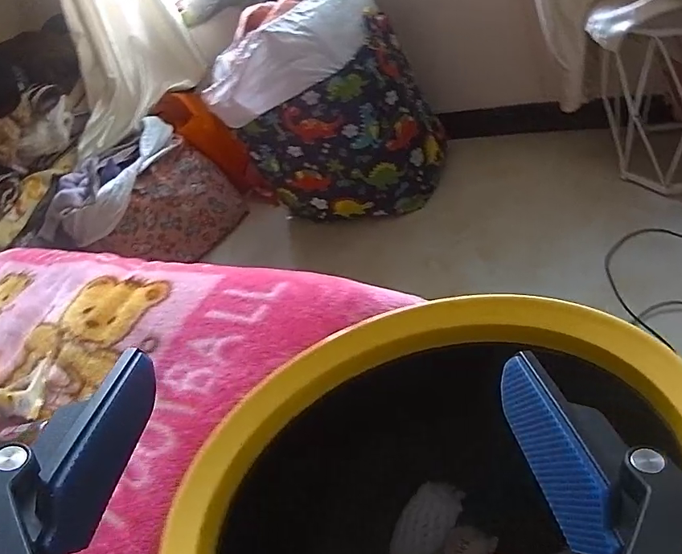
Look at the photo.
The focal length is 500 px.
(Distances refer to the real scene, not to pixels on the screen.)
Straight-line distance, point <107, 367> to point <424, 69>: 1.29 meters.
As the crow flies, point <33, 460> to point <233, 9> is 1.80 meters.
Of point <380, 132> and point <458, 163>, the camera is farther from point <458, 163>.
